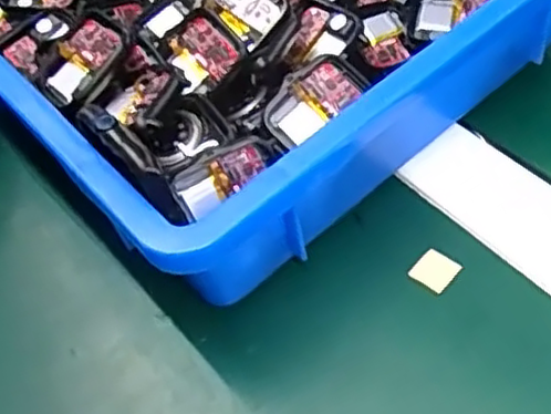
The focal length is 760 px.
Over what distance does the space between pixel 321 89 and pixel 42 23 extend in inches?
6.46

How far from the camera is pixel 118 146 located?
0.255m

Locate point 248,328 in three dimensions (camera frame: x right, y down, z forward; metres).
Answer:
(-0.010, 0.046, 0.293)

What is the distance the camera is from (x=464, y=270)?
0.966ft

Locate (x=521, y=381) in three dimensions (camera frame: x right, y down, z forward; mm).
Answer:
(88, 62, 266)

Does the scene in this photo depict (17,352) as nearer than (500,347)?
No

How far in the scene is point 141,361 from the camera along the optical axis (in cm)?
29.5

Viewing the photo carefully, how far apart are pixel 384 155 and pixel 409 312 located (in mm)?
65

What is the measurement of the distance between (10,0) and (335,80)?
0.203m

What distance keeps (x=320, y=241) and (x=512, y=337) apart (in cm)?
8.6

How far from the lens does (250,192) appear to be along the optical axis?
0.253 m

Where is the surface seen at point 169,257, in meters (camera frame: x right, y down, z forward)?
(-0.033, 0.016, 0.246)

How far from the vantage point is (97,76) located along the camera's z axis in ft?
1.030

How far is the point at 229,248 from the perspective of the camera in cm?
25.4

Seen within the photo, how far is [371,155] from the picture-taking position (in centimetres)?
29.8

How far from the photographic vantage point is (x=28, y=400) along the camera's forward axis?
0.970 feet

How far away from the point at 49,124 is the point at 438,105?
15.3 cm

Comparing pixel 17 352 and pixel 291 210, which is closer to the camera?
pixel 291 210

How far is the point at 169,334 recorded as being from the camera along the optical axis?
298 mm
